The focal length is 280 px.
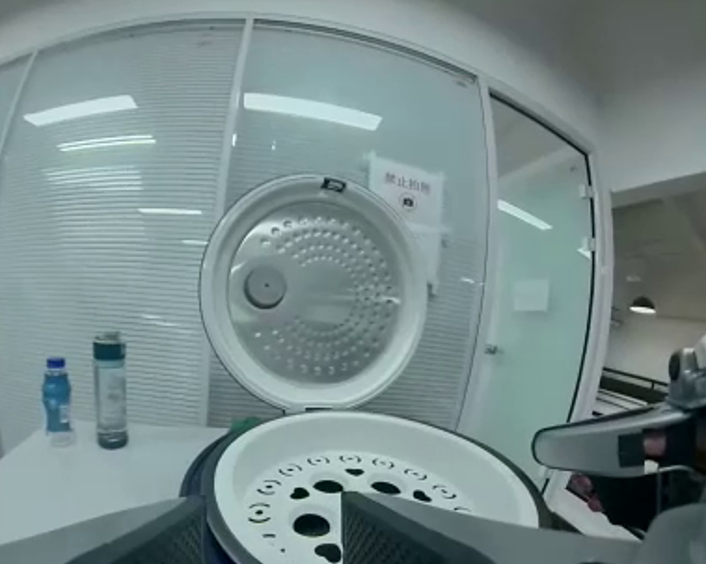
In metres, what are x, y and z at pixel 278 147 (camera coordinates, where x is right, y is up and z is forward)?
(-0.253, 0.513, 1.037)

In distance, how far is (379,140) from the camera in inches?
45.96

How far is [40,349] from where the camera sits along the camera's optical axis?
2.130ft

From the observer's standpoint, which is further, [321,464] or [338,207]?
[338,207]

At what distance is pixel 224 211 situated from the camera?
94.4 cm

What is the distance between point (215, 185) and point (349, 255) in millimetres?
835

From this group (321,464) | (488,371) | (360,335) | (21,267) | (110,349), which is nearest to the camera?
(321,464)

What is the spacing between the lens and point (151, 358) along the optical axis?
802 mm

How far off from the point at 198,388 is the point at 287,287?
0.802 meters

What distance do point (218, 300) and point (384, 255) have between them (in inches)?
8.09

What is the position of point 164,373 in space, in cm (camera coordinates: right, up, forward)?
(-66.0, -30.2, 81.1)

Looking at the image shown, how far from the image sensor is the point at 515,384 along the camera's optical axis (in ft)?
6.362

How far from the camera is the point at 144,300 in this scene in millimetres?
820

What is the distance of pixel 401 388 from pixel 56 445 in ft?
3.782

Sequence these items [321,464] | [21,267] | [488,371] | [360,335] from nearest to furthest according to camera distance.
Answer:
[321,464] < [360,335] < [21,267] < [488,371]

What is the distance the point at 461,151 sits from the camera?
1292 mm

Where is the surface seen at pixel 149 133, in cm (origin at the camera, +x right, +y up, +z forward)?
(-71.6, 62.5, 89.0)

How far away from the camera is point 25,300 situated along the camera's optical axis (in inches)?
25.61

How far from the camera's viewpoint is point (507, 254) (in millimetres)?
2223

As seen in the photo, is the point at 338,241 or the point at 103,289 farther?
the point at 103,289

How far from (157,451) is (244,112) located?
46.58 inches

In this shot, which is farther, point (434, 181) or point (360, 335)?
point (434, 181)

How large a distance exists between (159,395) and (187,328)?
279 mm
